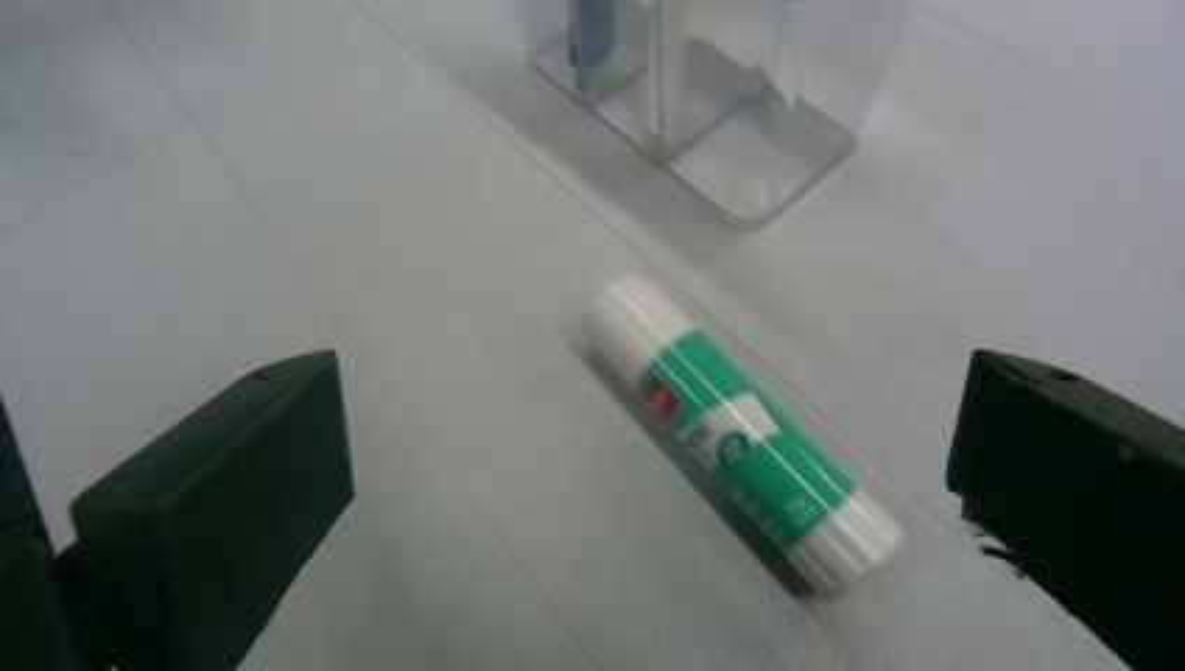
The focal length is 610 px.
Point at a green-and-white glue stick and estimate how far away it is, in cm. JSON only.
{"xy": [837, 538], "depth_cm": 13.8}
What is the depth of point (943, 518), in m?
0.159
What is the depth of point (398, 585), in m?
0.169
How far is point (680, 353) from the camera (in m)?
0.161
